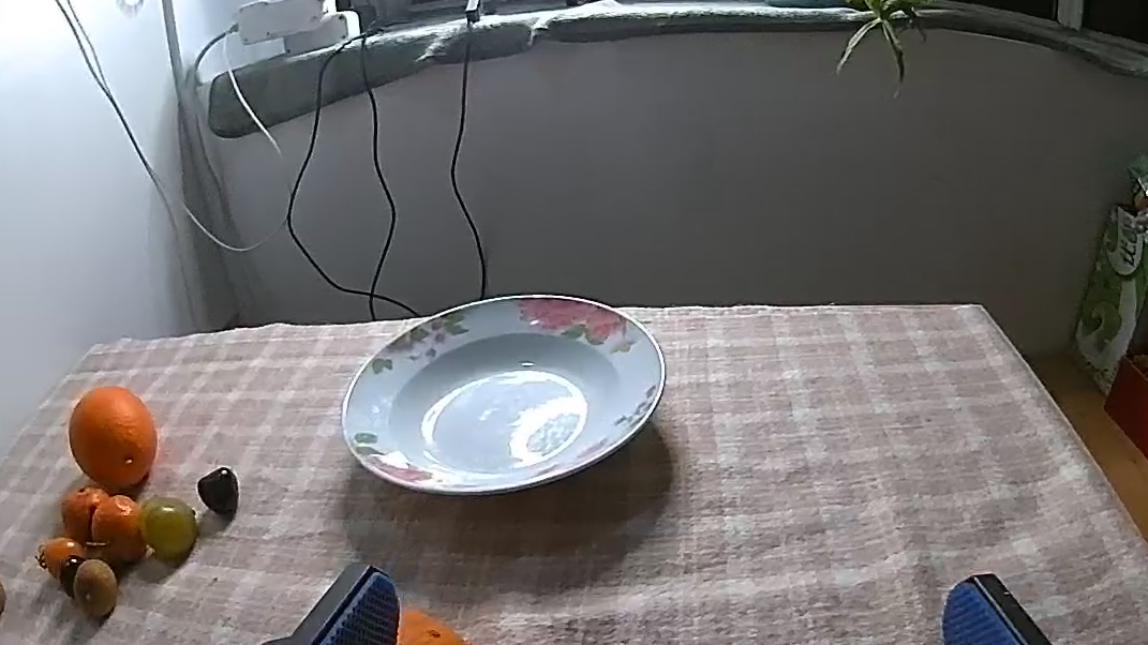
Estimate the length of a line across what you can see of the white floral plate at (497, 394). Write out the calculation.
Real size ≈ 17.9 cm
Edges: (343, 434), (660, 355)
Size in pixels = √((660 - 343)² + (434 - 355)²) = 327 px
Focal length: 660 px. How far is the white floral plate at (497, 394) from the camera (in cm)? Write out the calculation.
Depth = focal length × real size / size in pixels = 660 × 17.9 / 327 = 36.1 cm
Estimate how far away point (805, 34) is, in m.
0.612
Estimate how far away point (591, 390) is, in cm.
37.7
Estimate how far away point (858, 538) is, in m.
0.295
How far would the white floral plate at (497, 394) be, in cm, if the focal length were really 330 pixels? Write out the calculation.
Depth = focal length × real size / size in pixels = 330 × 17.9 / 327 = 18.1 cm
